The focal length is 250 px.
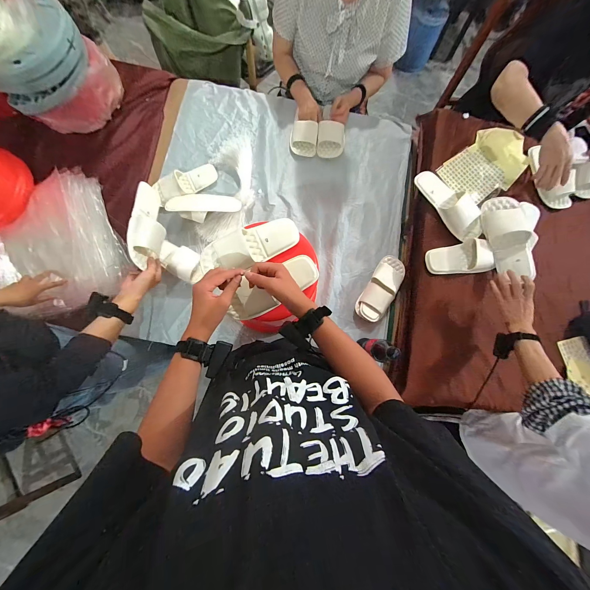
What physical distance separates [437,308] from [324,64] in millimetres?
904

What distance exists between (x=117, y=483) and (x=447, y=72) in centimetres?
269.0

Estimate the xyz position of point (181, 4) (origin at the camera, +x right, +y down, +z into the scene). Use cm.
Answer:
(-52.1, -133.5, 114.0)

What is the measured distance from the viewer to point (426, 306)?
788 mm

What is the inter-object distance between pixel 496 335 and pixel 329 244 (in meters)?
0.564

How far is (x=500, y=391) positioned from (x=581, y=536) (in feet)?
1.008

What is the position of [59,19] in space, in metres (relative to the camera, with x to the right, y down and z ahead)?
(-0.652, -0.760, 0.686)

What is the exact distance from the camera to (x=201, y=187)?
0.880 meters

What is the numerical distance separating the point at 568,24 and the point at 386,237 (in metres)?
0.832

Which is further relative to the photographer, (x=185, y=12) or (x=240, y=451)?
(x=185, y=12)

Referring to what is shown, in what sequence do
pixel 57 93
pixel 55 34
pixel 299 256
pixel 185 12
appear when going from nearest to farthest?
pixel 299 256, pixel 55 34, pixel 57 93, pixel 185 12

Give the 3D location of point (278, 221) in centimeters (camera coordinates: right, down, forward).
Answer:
(-3.9, -17.9, 60.0)

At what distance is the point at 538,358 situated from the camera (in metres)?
0.583

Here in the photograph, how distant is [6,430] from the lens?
0.525 m

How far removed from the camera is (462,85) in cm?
160.9

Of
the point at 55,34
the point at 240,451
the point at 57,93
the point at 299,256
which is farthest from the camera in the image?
the point at 57,93

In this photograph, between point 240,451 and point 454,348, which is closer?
point 240,451

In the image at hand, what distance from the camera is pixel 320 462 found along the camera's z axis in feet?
0.863

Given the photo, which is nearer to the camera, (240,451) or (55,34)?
(240,451)

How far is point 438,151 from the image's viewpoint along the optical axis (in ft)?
2.801

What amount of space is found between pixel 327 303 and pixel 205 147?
0.719 metres

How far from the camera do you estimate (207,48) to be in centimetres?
112.2

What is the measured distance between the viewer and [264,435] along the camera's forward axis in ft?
0.926
